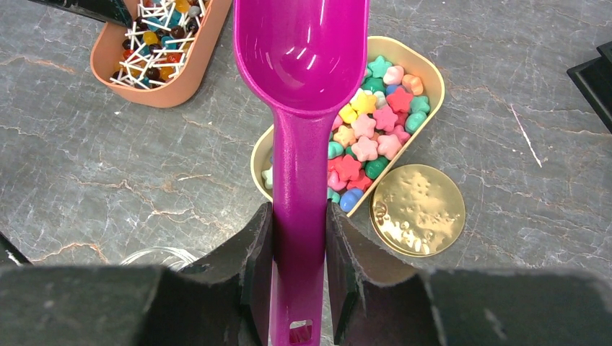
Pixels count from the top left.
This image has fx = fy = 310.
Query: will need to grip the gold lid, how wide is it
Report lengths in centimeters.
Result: 8.1 centimeters
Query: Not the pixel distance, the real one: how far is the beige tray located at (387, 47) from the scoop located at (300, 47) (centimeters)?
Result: 17.9 centimeters
